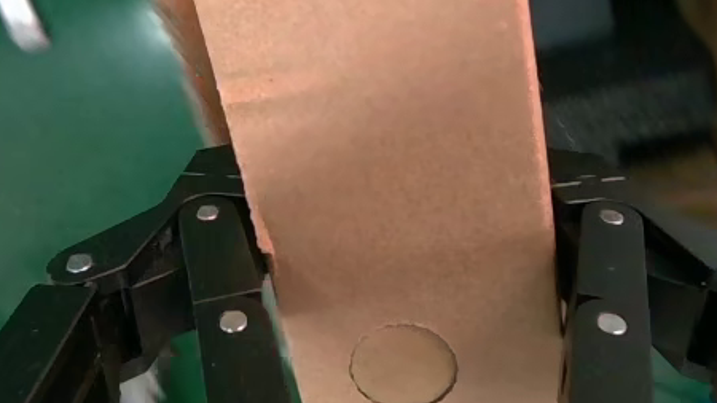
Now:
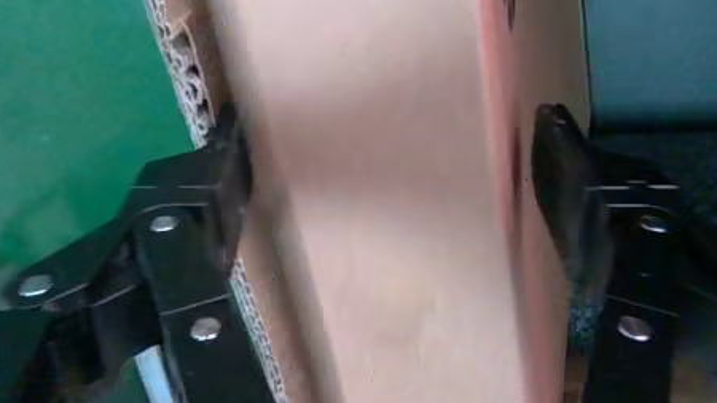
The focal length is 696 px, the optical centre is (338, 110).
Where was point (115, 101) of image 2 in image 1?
[76, 165]
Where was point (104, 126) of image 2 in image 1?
[67, 190]
